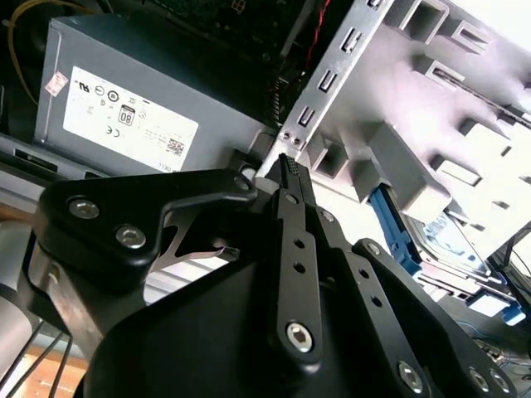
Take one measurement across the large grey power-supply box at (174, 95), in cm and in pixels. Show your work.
Physical size ≈ 14.5 cm
Opposite edges: (40, 93), (266, 98)
Size in the image = sqrt((266 - 40)^2 + (98 - 93)^2) = 226 px
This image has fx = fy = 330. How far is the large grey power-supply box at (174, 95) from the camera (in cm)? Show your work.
Depth = focal length * physical size / size in the image = 330 * 14.5 / 226 = 21.2 cm
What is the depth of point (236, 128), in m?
0.203
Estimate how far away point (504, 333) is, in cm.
170.9
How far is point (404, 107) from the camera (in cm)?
34.0
